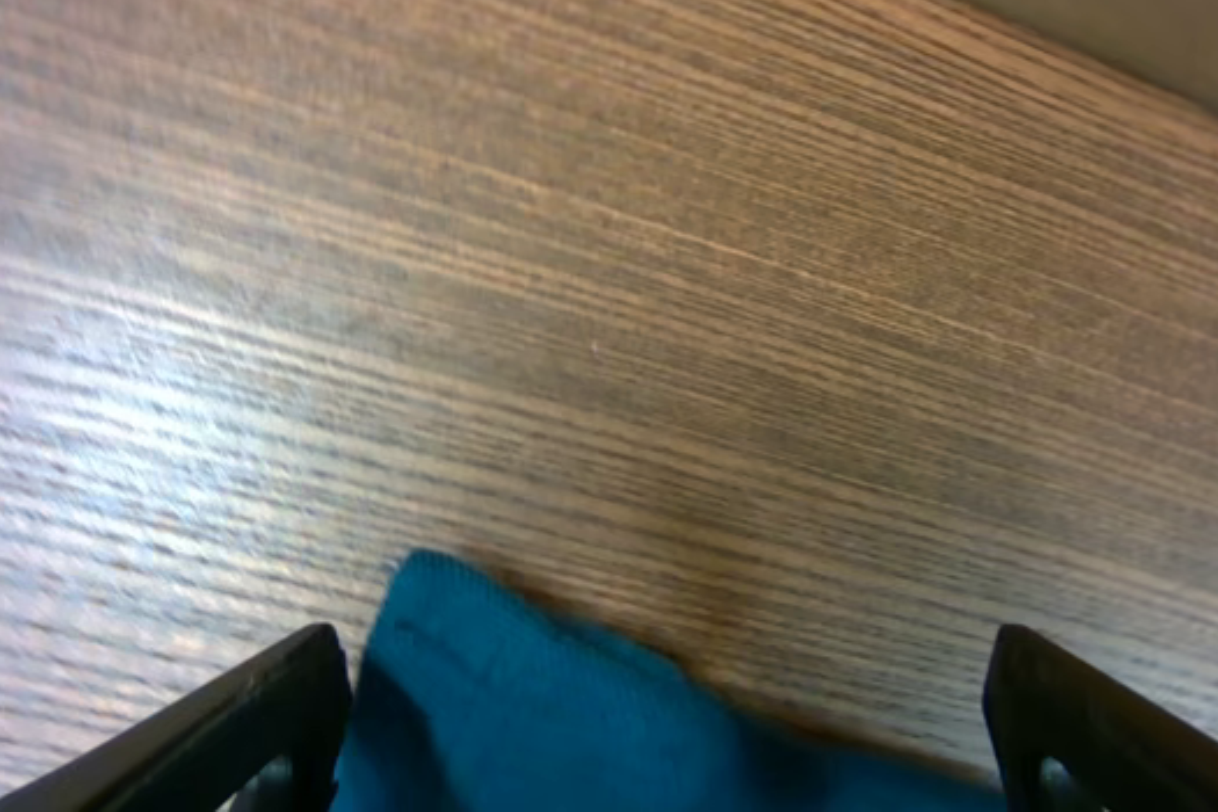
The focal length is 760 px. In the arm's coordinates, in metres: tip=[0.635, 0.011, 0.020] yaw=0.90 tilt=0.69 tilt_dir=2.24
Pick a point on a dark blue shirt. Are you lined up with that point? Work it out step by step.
Dark blue shirt: at (557, 720)
Where the gripper would land if lowered vertically: (634, 639)
Error right in the image ≈ -0.012 m
Error up in the image ≈ -0.012 m
Image right, in the arm's axes = (cos(yaw), sin(yaw)) = (cos(0.90), sin(0.90)) = (0.622, 0.783)
Image up, in the arm's axes = (-sin(yaw), cos(yaw)) = (-0.783, 0.622)
Move = error right · image right + error up · image up = -0.012 · (0.622, 0.783) + (-0.012) · (-0.783, 0.622) = (0.002, -0.017) m
New position = tip + move = (0.635, 0.011) + (0.002, -0.017) = (0.637, -0.006) m
Length of the move = √(0.002² + (-0.017)²) = 0.017 m
Lined up (within 0.02 m)? 0.017 < 0.02, so yes
